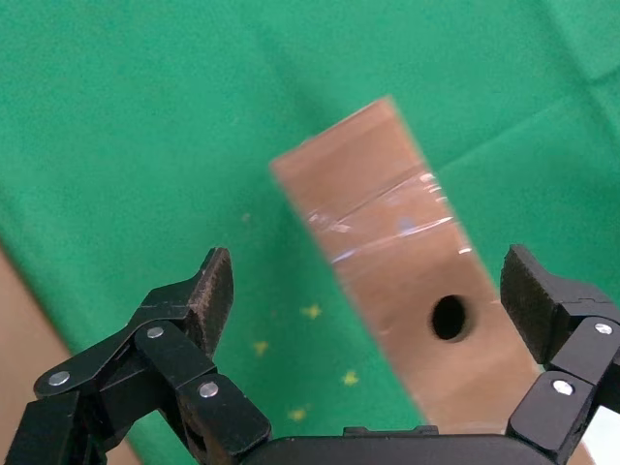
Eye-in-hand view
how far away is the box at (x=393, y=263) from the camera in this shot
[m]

0.175 m

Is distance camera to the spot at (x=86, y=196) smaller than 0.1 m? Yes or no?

no

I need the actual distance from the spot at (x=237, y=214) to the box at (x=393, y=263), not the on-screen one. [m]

0.126 m

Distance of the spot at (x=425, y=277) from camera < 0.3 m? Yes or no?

yes

